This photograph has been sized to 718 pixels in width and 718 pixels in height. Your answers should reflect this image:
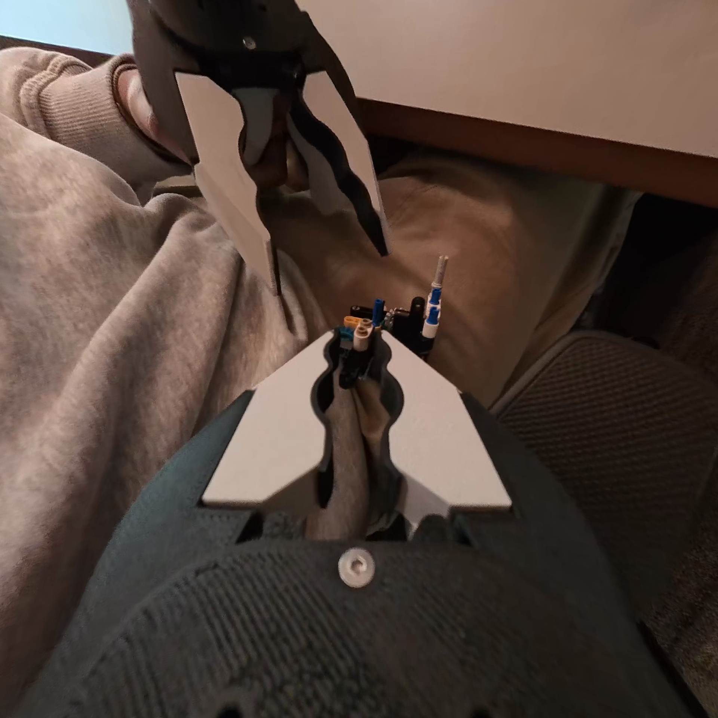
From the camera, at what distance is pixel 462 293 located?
0.209 m

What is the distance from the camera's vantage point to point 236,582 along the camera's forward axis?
0.048 meters

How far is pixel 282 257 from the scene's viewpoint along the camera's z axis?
20.6cm

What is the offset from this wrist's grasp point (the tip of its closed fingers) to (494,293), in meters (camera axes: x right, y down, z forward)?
(0.096, -0.032, 0.060)

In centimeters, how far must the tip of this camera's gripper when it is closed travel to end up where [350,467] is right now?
8.3

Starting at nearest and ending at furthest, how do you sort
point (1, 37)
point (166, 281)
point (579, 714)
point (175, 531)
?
1. point (579, 714)
2. point (175, 531)
3. point (166, 281)
4. point (1, 37)

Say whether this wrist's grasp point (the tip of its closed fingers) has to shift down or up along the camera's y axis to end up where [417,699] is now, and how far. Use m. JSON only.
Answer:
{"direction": "down", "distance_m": 0.057}

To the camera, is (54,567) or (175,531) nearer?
(175,531)

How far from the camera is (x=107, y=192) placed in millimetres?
156

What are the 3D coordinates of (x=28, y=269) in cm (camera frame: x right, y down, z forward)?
(-13.6, -3.7, 12.4)

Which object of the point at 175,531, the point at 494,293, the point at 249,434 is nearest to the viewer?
the point at 175,531

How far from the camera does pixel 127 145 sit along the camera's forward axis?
223mm

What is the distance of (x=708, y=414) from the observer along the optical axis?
4.75 inches

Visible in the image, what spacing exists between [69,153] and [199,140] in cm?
8.7

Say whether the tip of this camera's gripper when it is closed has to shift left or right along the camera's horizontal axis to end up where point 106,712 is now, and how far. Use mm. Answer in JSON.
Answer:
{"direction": "left", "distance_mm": 31}

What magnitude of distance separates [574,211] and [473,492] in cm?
26.2

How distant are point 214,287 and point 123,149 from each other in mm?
168

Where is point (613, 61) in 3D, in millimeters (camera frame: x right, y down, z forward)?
(124, -145, 147)

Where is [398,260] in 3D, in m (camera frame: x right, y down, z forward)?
(0.029, -0.071, 0.218)

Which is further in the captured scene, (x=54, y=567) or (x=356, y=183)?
(x=356, y=183)

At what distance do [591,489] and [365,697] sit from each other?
13.5 centimetres

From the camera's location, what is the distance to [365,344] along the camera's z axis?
0.141 meters

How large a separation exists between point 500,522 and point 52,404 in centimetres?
14.3

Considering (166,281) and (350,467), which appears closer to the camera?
(166,281)

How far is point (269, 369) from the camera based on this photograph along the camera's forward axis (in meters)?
0.156

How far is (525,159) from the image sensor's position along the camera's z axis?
18.0 cm
